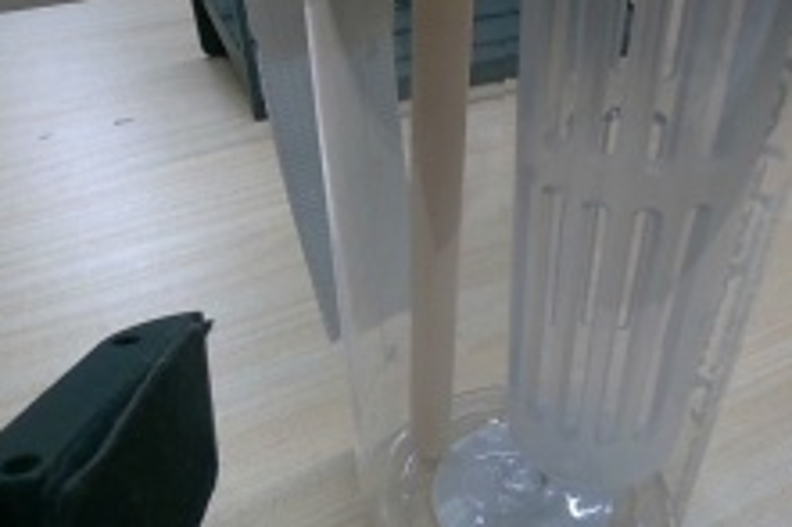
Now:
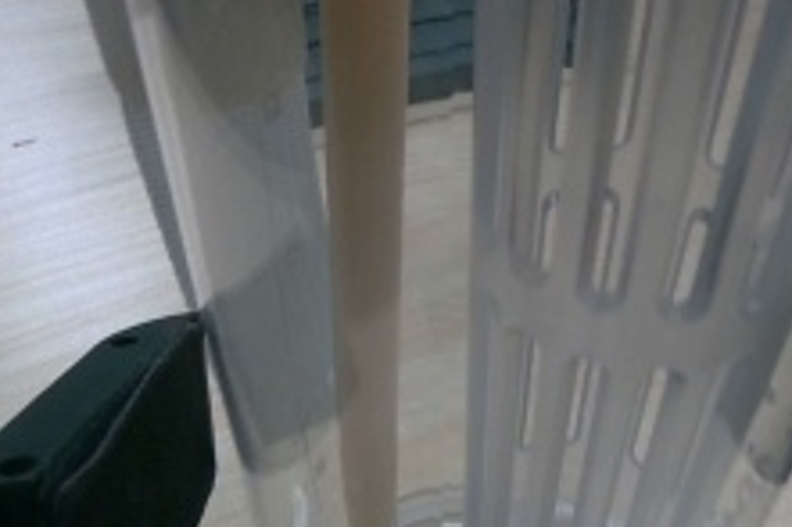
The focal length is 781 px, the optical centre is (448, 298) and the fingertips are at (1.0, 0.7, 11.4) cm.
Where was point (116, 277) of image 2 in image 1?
[206, 230]
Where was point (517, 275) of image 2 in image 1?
[548, 147]
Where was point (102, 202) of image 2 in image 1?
[193, 169]
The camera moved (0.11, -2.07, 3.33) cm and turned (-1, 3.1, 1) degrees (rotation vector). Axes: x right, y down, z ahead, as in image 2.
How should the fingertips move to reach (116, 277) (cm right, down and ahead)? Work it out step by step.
Same point in image 1: (206, 230)
Lens distortion: small
With the camera's turn undone = (206, 230) rotated by (1, -3.1, -1) degrees = (157, 220)
Disparity in y = 220 - 277 = -57 px
Pixels from centre = 220 - 298 = -78 px
Depth = (focal length · move down - pixels from centre · move ahead) / disparity = (781 · (-2.07) - (-78) · 3.33) / (-57) = (-1616.67 - (-259.74)) / (-57) = -1356.93 / (-57) = 23.8 cm
Right of the camera = (x - centre x) · depth / focal length = (116 - 448) · 23.8 / 781 = -10.1 cm
Down from the camera = (y - centre y) · depth / focal length = (277 - 298) · 23.8 / 781 = -0.6 cm
From the fingertips = (right, down, depth) - fingertips = (-10.1, -0.6, 23.8) - (1.0, 0.7, 11.4) = (-11.1, -1.3, 12.4) cm
Would closing now pinch that exact spot? no
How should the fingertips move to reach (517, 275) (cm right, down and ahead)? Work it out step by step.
Same point in image 1: (548, 147)
Lens distortion: small
With the camera's turn undone = (548, 147) rotated by (1, -3.1, -1) degrees = (503, 132)
Disparity in y = 132 - 275 = -143 px
Pixels from centre = 132 - 298 = -166 px
Depth = (focal length · move down - pixels from centre · move ahead) / disparity = (781 · (-2.07) - (-166) · 3.33) / (-143) = (-1616.67 - (-552.78)) / (-143) = -1063.89 / (-143) = 7.4 cm
Right of the camera = (x - centre x) · depth / focal length = (517 - 448) · 7.4 / 781 = 0.7 cm
Down from the camera = (y - centre y) · depth / focal length = (275 - 298) · 7.4 / 781 = -0.2 cm
From the fingertips = (right, down, depth) - fingertips = (0.7, -0.2, 7.4) - (1.0, 0.7, 11.4) = (-0.3, -0.9, -4.0) cm
Would closing now pinch that exact spot? no
